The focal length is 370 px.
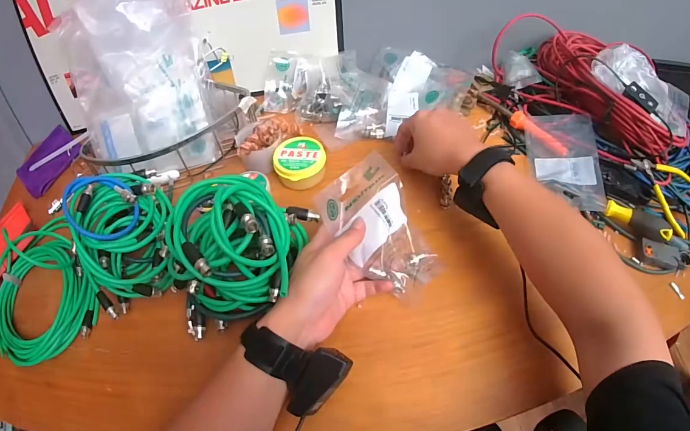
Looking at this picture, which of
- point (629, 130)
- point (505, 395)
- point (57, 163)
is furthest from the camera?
point (57, 163)

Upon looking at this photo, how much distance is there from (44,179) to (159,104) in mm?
332

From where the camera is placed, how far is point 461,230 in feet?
1.494

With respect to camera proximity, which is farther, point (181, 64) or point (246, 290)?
point (181, 64)

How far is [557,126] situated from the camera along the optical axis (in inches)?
20.22

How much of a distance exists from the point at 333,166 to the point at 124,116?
327 mm

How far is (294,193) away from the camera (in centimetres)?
52.5

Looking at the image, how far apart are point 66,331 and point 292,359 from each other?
32.0 centimetres

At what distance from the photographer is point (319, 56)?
1.959 feet

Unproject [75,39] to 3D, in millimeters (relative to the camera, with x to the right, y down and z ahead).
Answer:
(-421, -253, 412)

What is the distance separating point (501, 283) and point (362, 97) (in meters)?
0.348

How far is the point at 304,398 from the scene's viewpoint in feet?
0.981

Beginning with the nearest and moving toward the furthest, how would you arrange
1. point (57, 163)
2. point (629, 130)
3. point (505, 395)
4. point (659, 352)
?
point (659, 352), point (505, 395), point (629, 130), point (57, 163)

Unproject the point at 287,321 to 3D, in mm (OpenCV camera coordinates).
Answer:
(-50, 94, 315)

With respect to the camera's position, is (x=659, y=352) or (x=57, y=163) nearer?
(x=659, y=352)

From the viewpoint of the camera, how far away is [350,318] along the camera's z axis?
1.289 ft

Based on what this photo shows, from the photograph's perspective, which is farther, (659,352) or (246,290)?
(246,290)

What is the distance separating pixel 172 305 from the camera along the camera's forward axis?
40.5 centimetres

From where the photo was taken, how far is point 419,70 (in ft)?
1.991

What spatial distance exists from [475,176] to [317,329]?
217 mm

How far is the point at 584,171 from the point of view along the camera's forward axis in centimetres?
46.7

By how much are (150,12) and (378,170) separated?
39.3 centimetres

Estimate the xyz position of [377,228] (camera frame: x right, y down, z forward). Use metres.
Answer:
(0.034, 0.014, 0.391)
